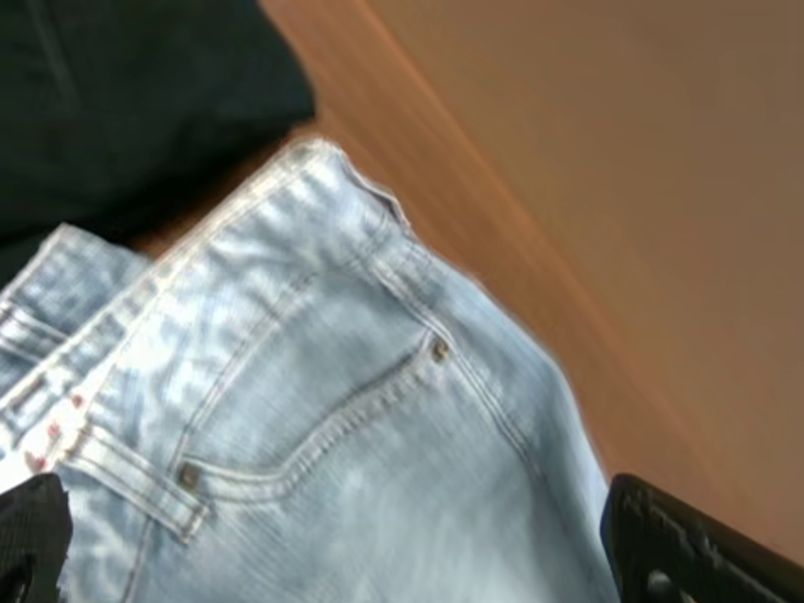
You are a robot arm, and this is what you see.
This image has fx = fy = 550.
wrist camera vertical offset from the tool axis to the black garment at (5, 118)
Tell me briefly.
Estimate: 1.9 in up.
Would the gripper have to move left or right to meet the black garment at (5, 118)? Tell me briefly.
left
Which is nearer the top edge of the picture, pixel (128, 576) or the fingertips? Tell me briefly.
The fingertips are closer to the top edge than pixel (128, 576).
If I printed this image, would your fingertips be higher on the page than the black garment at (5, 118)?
No.
